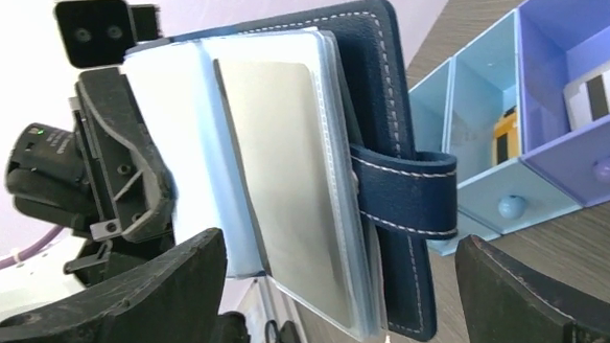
1. Right or left? Which way must the navy strap near (406, 186) be moved for it to appear horizontally centred in the photo?
Left.
2. From the gripper's fingertips, is the wallet near (335, 157) farther than 6.1 centimeters away in a straight line? (yes/no)
No.
